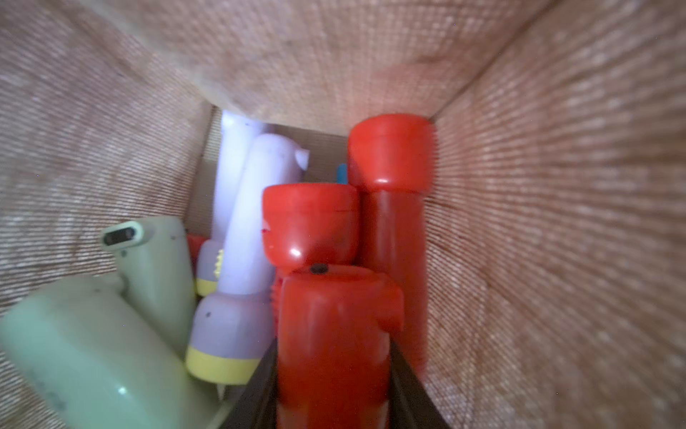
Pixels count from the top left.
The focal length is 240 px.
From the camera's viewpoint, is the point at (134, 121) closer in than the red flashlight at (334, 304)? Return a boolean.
false
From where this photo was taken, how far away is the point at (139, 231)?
Looks like 12.6 cm.
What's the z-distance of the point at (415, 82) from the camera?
Looks like 8.3 cm.
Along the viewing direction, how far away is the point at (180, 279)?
Depth: 13.7 cm.
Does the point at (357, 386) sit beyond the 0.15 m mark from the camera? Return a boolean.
false
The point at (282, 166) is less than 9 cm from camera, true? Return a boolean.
false
